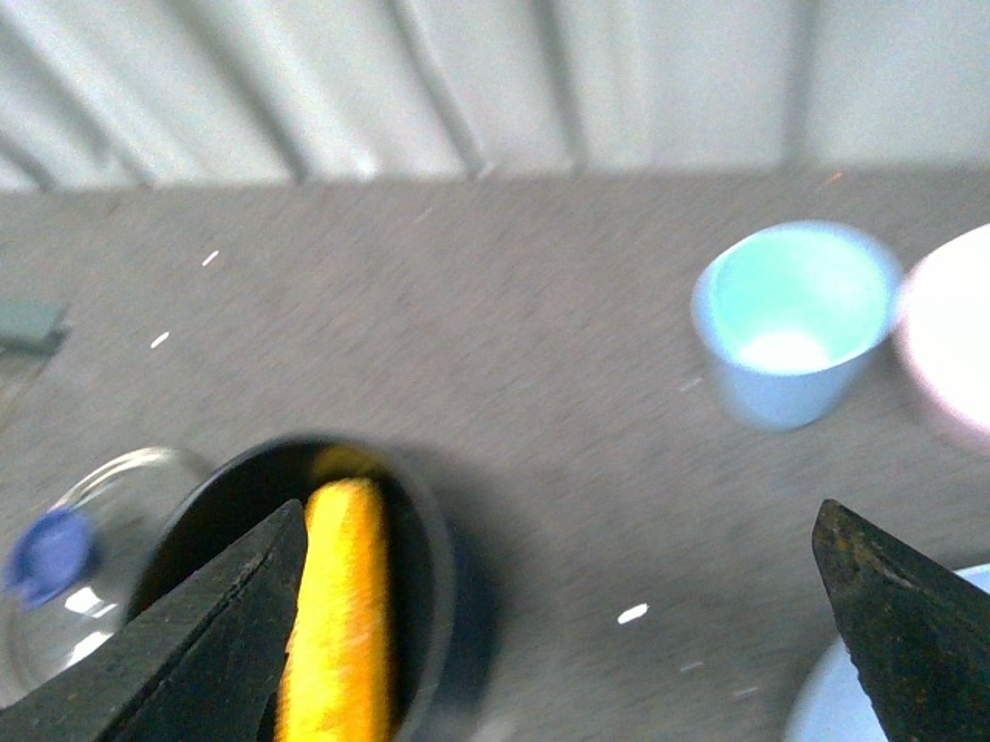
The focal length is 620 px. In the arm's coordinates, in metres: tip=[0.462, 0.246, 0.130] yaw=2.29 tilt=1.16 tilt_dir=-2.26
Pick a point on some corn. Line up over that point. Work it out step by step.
Corn: at (344, 605)
Going straight down, the gripper lands at: (682, 698)
Gap right in the picture ≈ -0.149 m
Gap up in the picture ≈ 0.040 m
Picture right, in the arm's axes = (cos(yaw), sin(yaw)) = (cos(2.29), sin(2.29)) = (-0.659, 0.752)
Picture up, in the arm's axes = (-sin(yaw), cos(yaw)) = (-0.752, -0.659)
Move = gap right * picture right + gap up * picture up = -0.149 * (-0.659, 0.752) + 0.040 * (-0.752, -0.659) = (0.068, -0.138) m
Target = tip + move = (0.462, 0.246) + (0.068, -0.138) = (0.530, 0.108) m
Length of the move = sqrt(0.068^2 + (-0.138)^2) = 0.154 m
Lined up before the move (within 0.02 m)? 0.154 >= 0.02, so no
